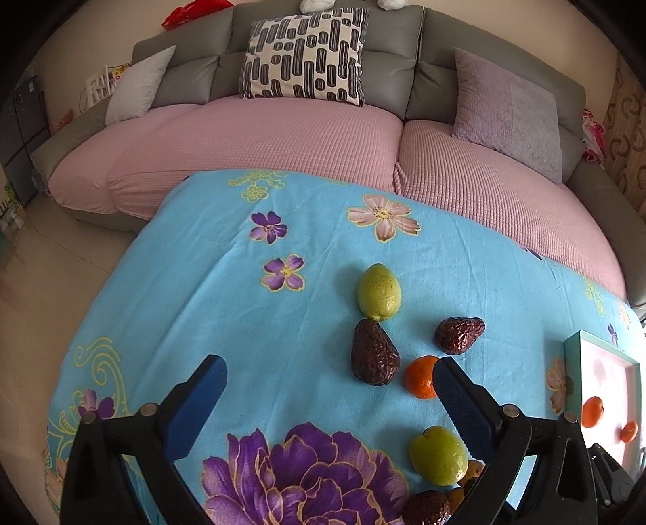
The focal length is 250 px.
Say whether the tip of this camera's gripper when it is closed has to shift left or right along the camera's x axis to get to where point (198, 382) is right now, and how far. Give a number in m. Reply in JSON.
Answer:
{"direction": "left", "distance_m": 0.050}

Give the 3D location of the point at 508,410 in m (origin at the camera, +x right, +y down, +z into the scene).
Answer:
(0.065, 0.045, 0.063)

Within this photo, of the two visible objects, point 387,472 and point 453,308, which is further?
point 453,308

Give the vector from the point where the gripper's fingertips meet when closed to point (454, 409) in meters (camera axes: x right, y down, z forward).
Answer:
(0.054, 0.019, -0.045)

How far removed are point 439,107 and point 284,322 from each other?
0.85 m

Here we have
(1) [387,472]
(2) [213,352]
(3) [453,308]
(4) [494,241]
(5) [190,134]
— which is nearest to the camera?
(1) [387,472]

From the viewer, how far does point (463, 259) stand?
262 mm

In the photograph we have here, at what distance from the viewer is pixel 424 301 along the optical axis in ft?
0.75

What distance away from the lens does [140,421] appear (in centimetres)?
5.5

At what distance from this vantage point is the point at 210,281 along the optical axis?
215mm

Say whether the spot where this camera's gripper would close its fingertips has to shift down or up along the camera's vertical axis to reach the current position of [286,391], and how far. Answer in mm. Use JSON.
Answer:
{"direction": "down", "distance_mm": 45}

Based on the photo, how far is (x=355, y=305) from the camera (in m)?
0.22

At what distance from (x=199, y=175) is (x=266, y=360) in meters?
0.31

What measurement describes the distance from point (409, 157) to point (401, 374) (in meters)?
0.46

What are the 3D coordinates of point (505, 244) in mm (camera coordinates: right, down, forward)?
(256, -58, 287)

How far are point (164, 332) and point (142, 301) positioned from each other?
47 millimetres

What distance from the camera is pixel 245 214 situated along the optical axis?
26.9cm

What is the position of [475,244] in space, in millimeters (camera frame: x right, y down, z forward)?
(193, -52, 278)

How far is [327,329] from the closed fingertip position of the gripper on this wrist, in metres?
0.07

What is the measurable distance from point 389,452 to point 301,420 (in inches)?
2.84

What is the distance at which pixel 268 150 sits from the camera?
15.51 inches

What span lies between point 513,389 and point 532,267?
197 millimetres

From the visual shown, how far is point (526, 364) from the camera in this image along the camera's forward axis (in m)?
0.19

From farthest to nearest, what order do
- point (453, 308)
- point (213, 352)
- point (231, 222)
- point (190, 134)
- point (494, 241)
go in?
point (190, 134) > point (494, 241) > point (231, 222) > point (453, 308) > point (213, 352)

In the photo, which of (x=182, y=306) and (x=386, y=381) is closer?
(x=386, y=381)

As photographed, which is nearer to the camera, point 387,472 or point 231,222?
point 387,472

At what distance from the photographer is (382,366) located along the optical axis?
0.547 feet
